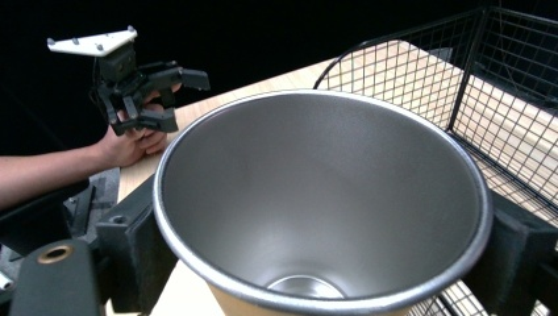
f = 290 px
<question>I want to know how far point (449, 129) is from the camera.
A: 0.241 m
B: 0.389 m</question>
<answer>B</answer>
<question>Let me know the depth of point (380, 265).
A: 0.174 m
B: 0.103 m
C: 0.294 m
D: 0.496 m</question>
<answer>B</answer>
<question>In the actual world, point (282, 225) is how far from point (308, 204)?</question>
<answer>0.015 m</answer>
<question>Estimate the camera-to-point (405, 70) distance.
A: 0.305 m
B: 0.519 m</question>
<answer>B</answer>
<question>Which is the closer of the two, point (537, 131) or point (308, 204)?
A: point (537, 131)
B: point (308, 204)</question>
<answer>B</answer>
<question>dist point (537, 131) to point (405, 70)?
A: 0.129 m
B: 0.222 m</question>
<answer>B</answer>
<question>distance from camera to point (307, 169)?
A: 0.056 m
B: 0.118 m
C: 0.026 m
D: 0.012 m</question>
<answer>B</answer>
